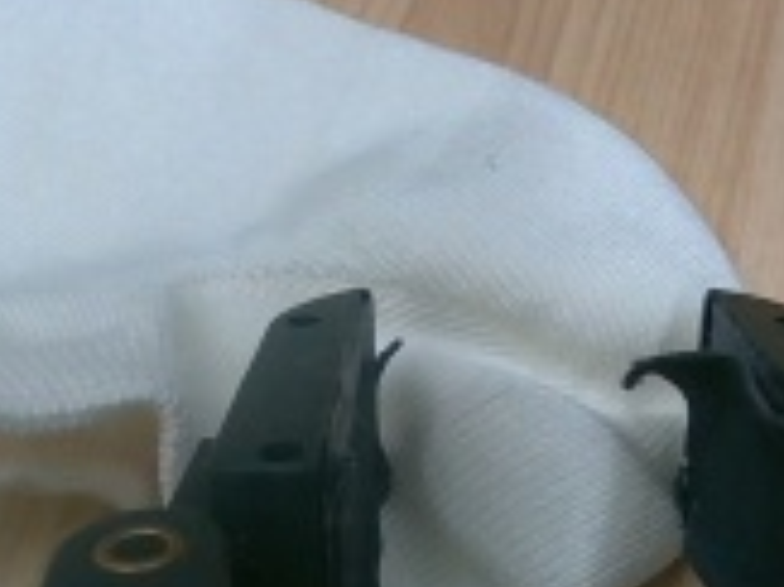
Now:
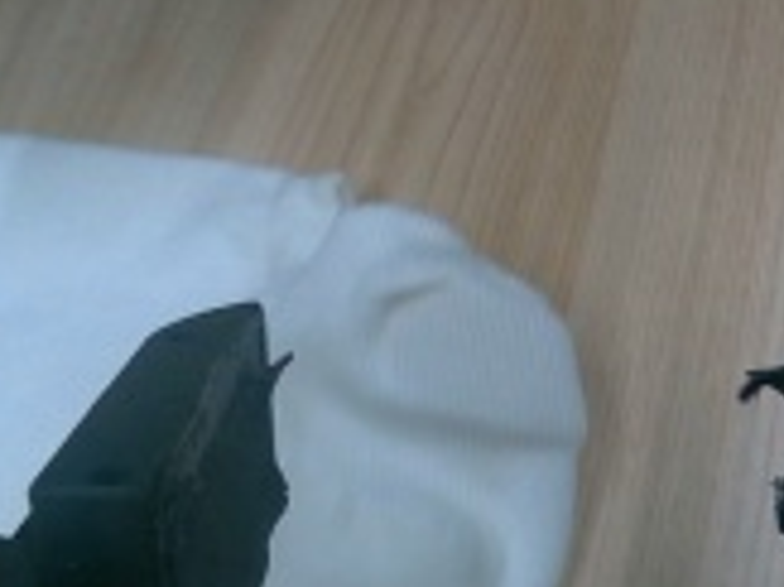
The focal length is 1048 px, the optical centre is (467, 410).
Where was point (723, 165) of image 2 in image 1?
out of view
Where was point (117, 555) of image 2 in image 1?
on the gripper
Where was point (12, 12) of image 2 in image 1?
out of view
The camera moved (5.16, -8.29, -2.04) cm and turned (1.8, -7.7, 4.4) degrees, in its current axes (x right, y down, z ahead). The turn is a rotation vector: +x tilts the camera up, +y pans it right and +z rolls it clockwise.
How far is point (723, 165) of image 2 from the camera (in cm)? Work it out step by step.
In image 1: out of view, so can't triangulate
Estimated depth ≈ 17.9 cm
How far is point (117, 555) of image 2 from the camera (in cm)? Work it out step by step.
In image 1: it moves with the camera, so can't triangulate
Estimated depth ≈ 7.6 cm
